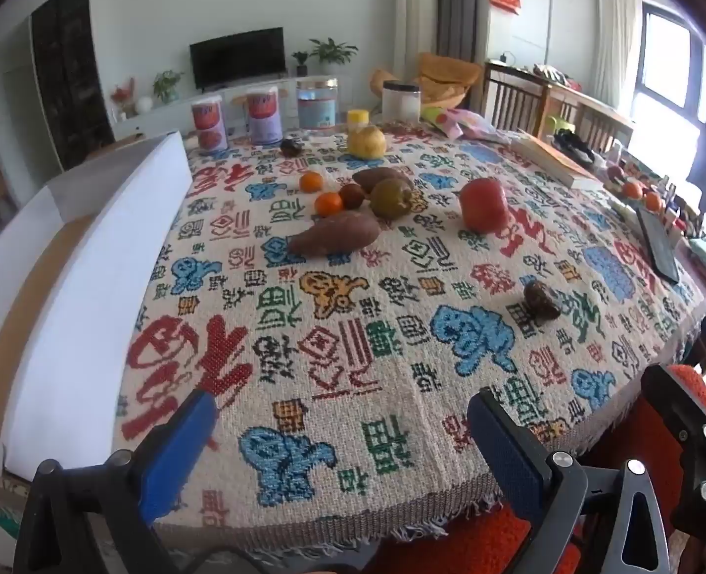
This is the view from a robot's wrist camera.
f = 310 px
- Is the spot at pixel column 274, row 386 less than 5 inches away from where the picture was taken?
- No.
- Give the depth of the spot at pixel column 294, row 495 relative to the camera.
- Around 6.0 inches.
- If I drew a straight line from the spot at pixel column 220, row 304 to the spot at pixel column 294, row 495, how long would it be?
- Around 6.9 inches.
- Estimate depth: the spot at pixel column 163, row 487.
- Around 2.3 inches.
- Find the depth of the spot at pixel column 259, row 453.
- Around 6.7 inches.
